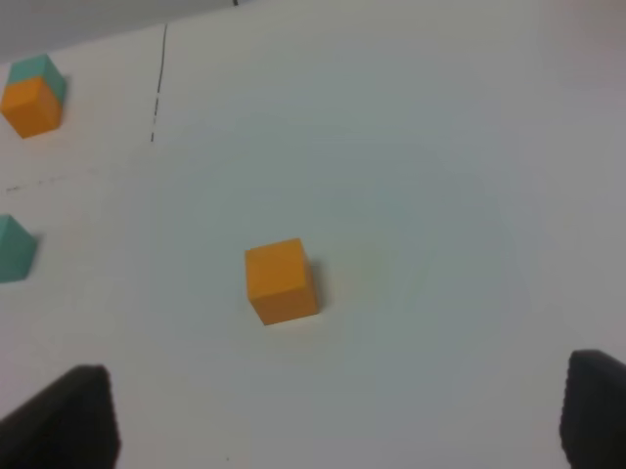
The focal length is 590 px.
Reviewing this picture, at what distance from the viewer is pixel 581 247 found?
0.400 metres

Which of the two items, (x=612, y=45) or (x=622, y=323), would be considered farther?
(x=612, y=45)

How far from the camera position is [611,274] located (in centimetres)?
38.3

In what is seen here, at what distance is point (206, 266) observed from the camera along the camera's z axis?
0.454 m

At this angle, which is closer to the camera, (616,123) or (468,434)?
(468,434)

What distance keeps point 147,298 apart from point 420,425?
221 millimetres

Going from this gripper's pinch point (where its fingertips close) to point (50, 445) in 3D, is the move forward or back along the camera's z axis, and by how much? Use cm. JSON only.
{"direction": "back", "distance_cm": 2.6}

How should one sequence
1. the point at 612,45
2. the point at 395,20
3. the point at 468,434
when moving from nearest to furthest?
the point at 468,434, the point at 612,45, the point at 395,20

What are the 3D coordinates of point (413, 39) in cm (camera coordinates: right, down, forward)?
(10.2, -19.8, 59.1)

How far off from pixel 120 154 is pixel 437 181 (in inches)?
11.77

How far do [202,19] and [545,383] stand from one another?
1.823 feet

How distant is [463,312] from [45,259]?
0.338 meters

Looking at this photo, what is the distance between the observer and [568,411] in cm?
11.7

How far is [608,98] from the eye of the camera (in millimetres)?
485

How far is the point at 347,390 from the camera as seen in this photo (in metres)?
0.367

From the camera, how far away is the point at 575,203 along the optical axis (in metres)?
0.424

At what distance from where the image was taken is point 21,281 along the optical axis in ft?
1.580

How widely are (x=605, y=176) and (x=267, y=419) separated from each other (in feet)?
0.975

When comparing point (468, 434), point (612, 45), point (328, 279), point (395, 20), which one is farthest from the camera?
point (395, 20)

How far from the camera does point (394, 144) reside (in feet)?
1.639

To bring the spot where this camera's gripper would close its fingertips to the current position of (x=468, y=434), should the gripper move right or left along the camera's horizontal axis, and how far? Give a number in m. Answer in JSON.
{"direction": "right", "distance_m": 0.084}

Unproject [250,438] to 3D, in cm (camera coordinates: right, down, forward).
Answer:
(-3.6, 12.1, 36.0)

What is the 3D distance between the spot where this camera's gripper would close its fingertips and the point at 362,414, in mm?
249

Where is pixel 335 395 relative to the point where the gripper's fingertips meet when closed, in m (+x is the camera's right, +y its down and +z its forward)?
(0.011, 0.067, 0.247)

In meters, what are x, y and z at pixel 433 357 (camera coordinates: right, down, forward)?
(0.077, 0.074, 0.370)

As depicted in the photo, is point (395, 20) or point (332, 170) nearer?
point (332, 170)

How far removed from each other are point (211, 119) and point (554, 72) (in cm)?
31.3
